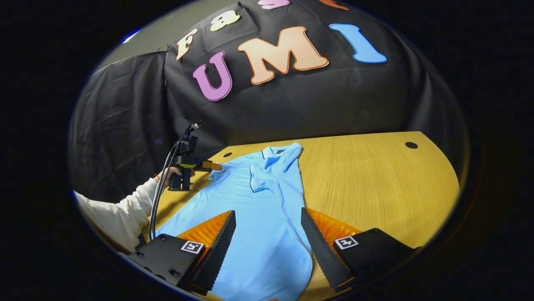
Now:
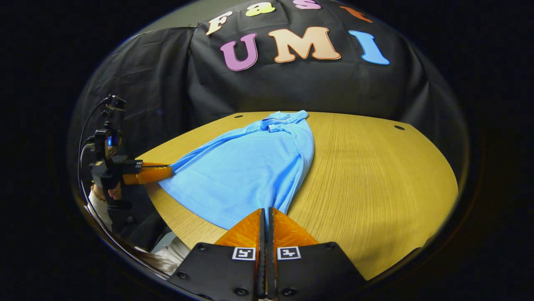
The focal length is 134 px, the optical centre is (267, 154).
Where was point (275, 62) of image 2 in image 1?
[252, 85]
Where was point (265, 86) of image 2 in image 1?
[248, 115]
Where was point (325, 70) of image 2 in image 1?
[313, 84]
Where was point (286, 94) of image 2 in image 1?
[274, 122]
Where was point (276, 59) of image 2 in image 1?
[253, 80]
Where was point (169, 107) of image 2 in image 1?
[157, 149]
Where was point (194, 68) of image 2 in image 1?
[174, 100]
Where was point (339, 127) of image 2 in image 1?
[341, 168]
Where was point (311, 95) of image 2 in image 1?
[303, 118]
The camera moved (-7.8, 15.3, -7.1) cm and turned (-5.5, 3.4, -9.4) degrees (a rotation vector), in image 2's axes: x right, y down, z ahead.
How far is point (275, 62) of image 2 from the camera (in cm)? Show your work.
Same point in image 1: (252, 85)
Lens distortion: too large to triangulate
Estimated depth ≈ 59.3 cm
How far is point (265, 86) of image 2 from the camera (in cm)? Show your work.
Same point in image 1: (248, 115)
Lens distortion: too large to triangulate
Estimated depth ≈ 70.7 cm
